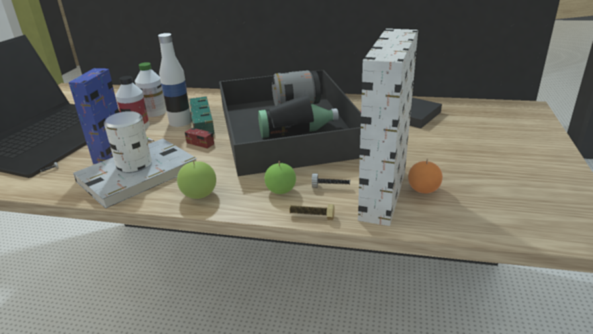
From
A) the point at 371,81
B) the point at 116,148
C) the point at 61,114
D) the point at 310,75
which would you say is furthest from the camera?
the point at 61,114

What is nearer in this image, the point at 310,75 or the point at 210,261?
the point at 310,75

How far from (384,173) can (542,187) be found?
0.360 metres

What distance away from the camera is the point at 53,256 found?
1.856 m

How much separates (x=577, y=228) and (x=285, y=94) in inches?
25.81

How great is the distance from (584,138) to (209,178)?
7.035 ft

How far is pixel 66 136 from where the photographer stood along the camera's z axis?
115.5 centimetres

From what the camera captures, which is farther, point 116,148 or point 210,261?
point 210,261

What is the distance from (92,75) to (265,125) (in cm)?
38.9

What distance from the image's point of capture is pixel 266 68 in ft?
4.954

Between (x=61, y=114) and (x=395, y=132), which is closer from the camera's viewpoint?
(x=395, y=132)

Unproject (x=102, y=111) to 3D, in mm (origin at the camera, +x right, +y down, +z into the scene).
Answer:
(-426, -121, 1011)

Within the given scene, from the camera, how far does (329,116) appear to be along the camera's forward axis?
44.50 inches

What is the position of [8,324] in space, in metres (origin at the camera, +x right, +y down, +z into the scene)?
(-0.973, 0.532, 1.560)

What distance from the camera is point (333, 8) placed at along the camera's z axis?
1371 millimetres

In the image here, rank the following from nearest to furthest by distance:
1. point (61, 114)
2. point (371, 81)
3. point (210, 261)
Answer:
point (371, 81)
point (61, 114)
point (210, 261)

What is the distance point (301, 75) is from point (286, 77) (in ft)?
0.124

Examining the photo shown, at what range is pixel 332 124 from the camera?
46.20 inches

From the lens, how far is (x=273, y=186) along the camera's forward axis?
0.883 metres

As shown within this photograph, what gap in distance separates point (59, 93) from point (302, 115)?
2.509ft

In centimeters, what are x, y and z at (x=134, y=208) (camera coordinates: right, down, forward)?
(-31.2, 8.0, 88.9)

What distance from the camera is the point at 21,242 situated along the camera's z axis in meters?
1.943

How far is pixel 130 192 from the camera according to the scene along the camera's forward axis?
92.1cm
